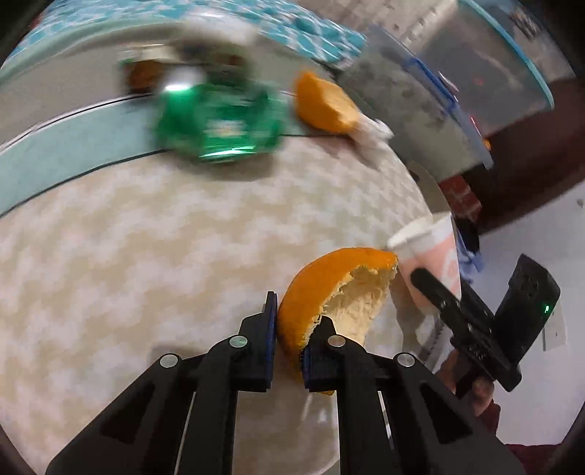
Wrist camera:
<question>Which would the camera see as farther away: the spot at column 259, row 109 or the spot at column 158, row 308?</question>
<answer>spot at column 259, row 109</answer>
<question>Relative to the spot at column 435, row 391, how far back does the spot at column 128, row 352 sit in centimetres? Roughly is fine. Digits only.</question>
<answer>4</answer>
<question>distance from camera to the cloth located at column 146, row 256 in centimetres? Roughly is fine. Digits only.</question>
<answer>11</answer>
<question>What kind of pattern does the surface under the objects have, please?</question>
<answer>Beige and white checks</answer>
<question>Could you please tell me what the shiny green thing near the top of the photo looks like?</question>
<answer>It looks like a blurry, shiny green object, possibly a wrapper or packet.</answer>
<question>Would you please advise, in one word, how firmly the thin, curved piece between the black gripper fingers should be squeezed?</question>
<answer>Gently</answer>
